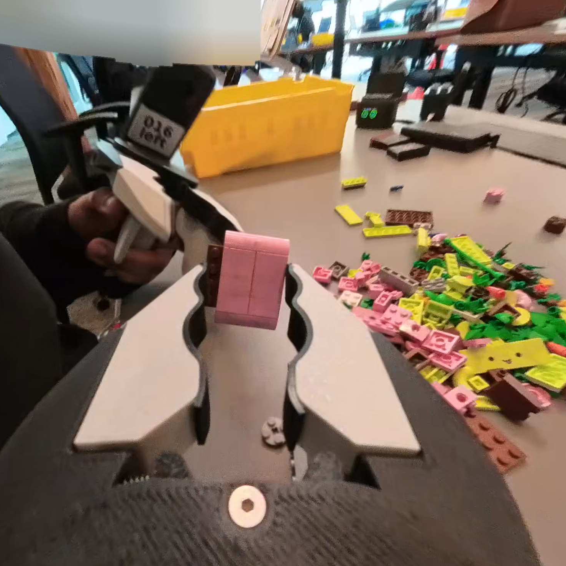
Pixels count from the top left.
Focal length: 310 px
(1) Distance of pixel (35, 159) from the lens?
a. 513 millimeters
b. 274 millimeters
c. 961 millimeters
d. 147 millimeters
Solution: c.
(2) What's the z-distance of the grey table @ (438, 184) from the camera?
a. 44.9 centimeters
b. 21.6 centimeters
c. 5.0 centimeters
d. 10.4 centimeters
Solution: a.
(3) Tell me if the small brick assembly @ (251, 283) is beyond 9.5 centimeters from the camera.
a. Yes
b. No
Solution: a.
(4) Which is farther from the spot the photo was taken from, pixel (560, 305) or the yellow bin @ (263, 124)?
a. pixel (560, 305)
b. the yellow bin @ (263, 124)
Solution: b.
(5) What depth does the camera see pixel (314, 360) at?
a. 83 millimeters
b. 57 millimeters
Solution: a.
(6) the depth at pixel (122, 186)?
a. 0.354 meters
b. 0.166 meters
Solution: b.
